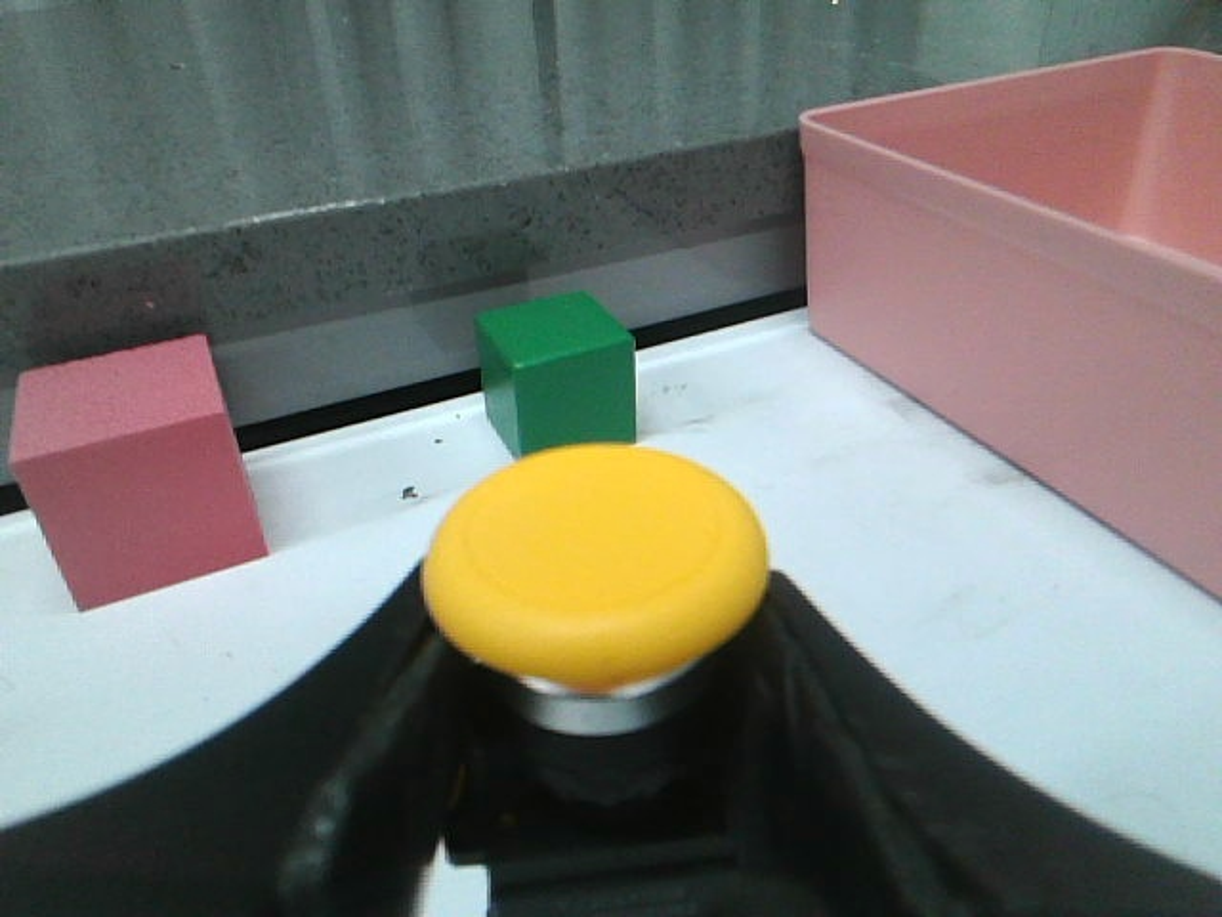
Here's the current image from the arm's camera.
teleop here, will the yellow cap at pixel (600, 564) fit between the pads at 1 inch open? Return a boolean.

false

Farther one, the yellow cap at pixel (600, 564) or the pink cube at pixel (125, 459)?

the pink cube

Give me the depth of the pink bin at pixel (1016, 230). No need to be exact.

12 inches

